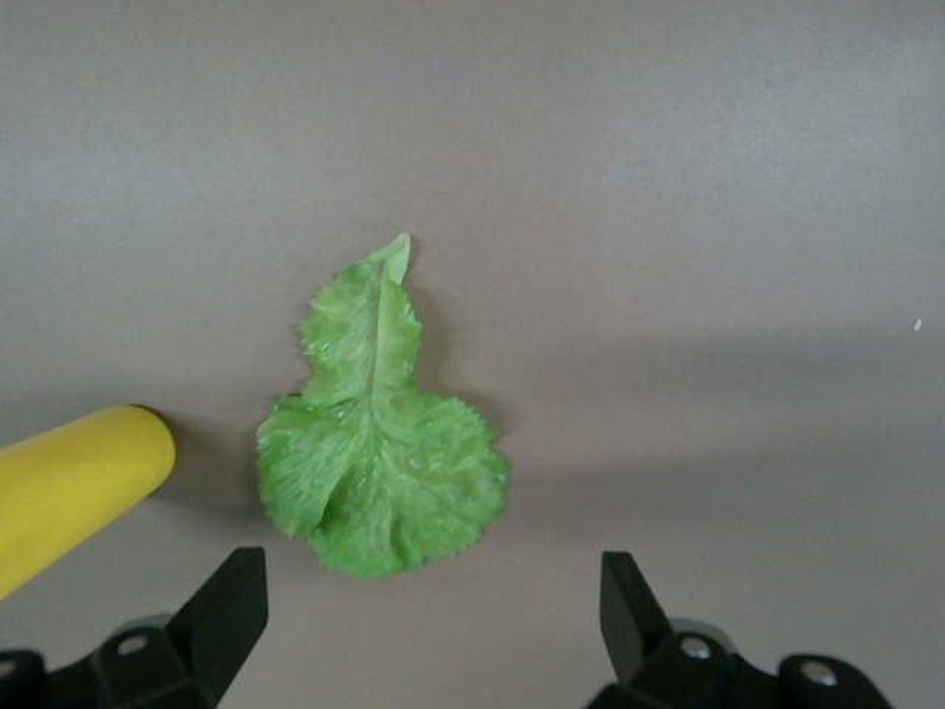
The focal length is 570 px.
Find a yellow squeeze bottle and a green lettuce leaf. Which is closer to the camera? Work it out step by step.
Yellow squeeze bottle: at (67, 488), depth ≈ 21.3 cm
Green lettuce leaf: at (380, 451), depth ≈ 27.8 cm
Compare the depths: 21.3 < 27.8
Closer to the camera: yellow squeeze bottle
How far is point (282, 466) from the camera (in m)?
0.270
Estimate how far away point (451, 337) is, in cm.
28.6
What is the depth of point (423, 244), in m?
0.278
